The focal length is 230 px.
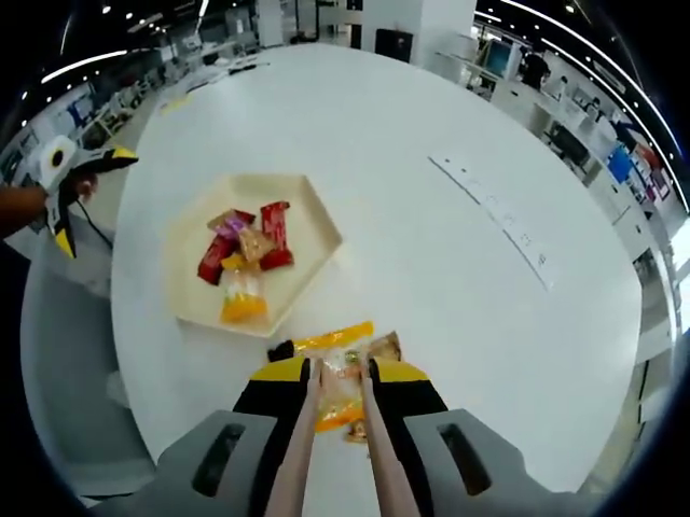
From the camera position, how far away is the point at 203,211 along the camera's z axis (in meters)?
0.26

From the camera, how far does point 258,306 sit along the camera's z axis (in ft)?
0.66

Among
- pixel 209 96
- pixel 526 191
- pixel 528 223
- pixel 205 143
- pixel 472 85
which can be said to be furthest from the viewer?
pixel 472 85

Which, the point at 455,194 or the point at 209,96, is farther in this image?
the point at 209,96

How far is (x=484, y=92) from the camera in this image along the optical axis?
2.05 metres

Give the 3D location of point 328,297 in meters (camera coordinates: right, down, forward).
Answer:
(-0.015, 0.038, 0.231)

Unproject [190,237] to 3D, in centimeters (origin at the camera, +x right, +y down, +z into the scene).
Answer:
(-19.9, -3.0, 25.0)

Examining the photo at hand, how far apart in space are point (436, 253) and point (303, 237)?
0.16 metres

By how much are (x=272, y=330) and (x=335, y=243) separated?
0.10 m

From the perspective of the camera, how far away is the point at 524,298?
0.23 meters

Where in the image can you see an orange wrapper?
(333, 337)

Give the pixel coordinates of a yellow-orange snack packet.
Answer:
(341,401)

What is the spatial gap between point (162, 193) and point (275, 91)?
45.4 cm

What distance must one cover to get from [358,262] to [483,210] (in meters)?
0.22

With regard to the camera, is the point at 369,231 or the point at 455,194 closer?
the point at 369,231

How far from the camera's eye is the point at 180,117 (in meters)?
0.49

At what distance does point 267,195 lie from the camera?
285mm

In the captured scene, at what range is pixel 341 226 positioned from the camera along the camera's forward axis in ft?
0.90

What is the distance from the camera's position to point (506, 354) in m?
0.20
